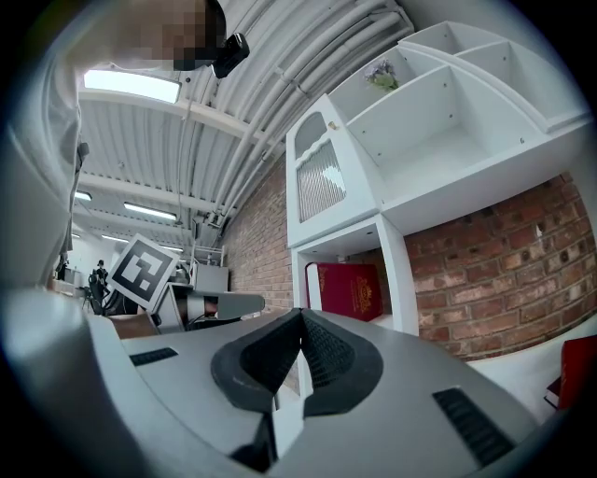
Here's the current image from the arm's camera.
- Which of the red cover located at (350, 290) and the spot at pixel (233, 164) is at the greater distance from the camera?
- That's the spot at pixel (233, 164).
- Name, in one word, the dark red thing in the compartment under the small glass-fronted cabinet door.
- Book
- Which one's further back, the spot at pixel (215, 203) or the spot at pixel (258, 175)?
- The spot at pixel (215, 203) is the more distant one.
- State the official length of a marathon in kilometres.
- 42.195 kilometres
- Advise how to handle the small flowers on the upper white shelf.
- Gently, without crushing the petals
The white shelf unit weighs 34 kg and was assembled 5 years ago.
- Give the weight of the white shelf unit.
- 34 kg
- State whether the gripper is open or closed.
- Closed, or nearly so
